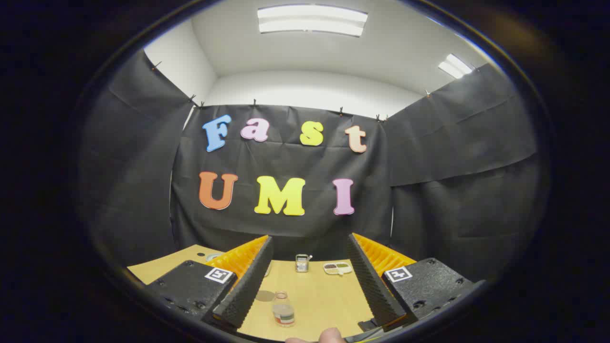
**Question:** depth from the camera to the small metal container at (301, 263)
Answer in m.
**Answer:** 0.713 m.

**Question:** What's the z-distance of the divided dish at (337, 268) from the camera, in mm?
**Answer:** 692 mm.

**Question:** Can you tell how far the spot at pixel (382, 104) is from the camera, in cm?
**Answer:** 187.6 cm.

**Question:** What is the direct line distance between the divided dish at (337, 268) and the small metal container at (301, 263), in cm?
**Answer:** 20.3 cm.

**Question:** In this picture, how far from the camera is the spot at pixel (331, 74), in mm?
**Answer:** 2114 mm.

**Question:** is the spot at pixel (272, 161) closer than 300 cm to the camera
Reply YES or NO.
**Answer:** YES.

